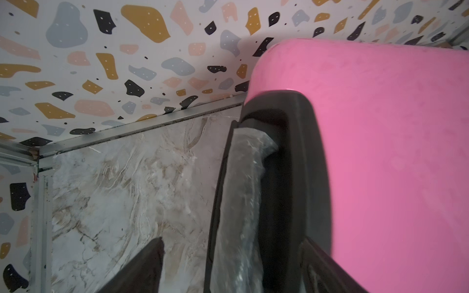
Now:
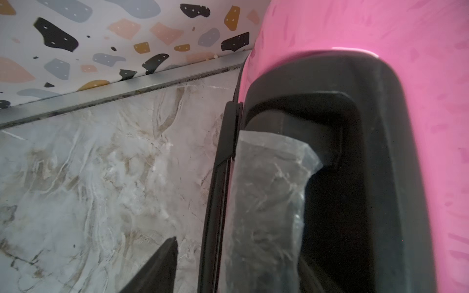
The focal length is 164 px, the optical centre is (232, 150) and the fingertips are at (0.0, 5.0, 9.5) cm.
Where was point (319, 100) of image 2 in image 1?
[271, 112]
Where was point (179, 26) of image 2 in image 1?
[206, 78]
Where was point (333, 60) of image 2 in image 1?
[278, 96]
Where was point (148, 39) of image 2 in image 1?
[185, 87]
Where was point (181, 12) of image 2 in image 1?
[208, 70]
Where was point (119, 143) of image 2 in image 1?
[160, 156]
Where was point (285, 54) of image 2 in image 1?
[260, 91]
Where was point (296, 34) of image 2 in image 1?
[266, 81]
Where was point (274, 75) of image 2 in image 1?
[252, 101]
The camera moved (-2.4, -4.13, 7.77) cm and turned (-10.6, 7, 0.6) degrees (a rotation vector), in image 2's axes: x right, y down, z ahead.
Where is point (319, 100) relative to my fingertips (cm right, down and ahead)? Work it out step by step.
Match in image 1: (271, 112)
Lens distortion: small
Without the rotation = (271, 112) rotated by (10.6, -7, -0.6) degrees = (251, 79)
Parallax in x = 251 − 319 = -68 px
Pixels from centre = 251 − 232 = 19 px
Depth = (focal length × move right − pixels from centre × move ahead) / parallax = (164 × (-2.4) − 19 × 7.77) / (-68) = (-393.6 − 147.63) / (-68) = -541.23 / (-68) = 8.0 cm
Right of the camera = (x − centre x) × depth / focal length = (319 − 232) × 8.0 / 164 = 4.2 cm
Down from the camera = (y − centre y) × depth / focal length = (100 − 150) × 8.0 / 164 = -2.4 cm
From the fingertips = (right, down, depth) − fingertips = (4.2, -2.4, 8.0) − (0.0, 5.0, 9.5) = (4.2, -7.4, -1.5) cm
Between the fingers? no
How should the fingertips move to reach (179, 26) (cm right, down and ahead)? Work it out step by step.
Match in image 1: (206, 78)
Lens distortion: small, but non-square pixels can throw off triangulation
Depth ≈ 23.0 cm
Right of the camera ≈ -7.4 cm
Down from the camera ≈ -16.4 cm
From the fingertips = (right, down, depth) − fingertips = (-7.4, -16.4, 23.0) − (0.0, 5.0, 9.5) = (-7.4, -21.4, 13.5) cm
Between the fingers? no
